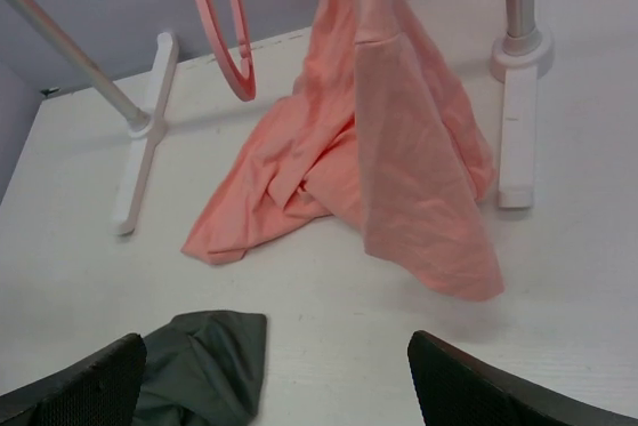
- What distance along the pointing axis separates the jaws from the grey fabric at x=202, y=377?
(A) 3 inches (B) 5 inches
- (B)
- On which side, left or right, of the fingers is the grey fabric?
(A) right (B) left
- (B)
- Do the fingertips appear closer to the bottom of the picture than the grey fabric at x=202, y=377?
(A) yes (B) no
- (B)
